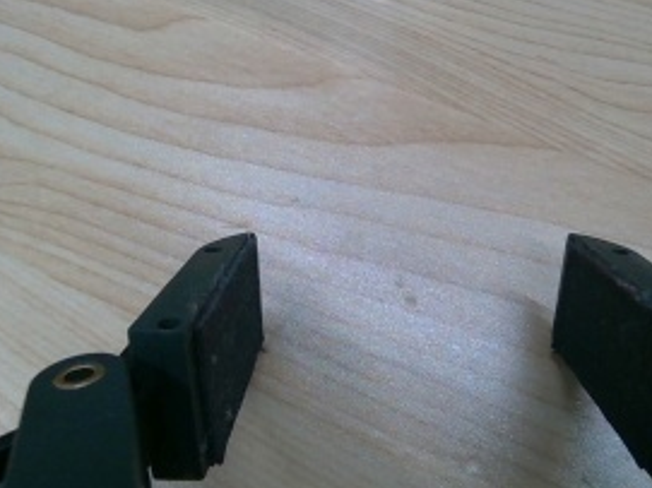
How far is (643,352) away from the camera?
67 millimetres

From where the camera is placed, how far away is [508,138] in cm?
13.0

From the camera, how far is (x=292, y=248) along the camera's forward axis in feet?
0.39

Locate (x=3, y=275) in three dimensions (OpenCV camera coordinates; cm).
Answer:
(-7.0, 0.7, 11.9)

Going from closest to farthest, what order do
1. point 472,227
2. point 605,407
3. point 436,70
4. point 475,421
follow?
point 605,407 → point 475,421 → point 472,227 → point 436,70

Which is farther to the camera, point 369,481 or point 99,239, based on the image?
point 99,239

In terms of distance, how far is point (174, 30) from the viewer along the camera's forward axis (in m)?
0.16

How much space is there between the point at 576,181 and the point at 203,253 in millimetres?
90

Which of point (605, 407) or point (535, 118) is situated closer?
point (605, 407)

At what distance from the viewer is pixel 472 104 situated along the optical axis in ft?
0.45

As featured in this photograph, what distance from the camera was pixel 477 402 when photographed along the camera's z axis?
98 millimetres

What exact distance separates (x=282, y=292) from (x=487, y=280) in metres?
0.04

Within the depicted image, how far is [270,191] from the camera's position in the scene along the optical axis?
0.13 meters

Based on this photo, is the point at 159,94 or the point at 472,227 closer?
the point at 472,227

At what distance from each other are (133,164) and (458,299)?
0.09m

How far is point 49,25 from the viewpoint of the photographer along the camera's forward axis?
0.527ft

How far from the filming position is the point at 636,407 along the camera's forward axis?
6.8cm

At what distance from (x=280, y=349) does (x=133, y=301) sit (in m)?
0.03

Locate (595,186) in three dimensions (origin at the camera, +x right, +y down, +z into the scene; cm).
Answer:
(6.5, -1.4, 12.2)

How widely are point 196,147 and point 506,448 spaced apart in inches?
3.89

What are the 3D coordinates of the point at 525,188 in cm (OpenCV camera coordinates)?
(4.8, -1.3, 12.2)

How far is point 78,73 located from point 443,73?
0.10 m

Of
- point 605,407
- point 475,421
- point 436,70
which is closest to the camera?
point 605,407
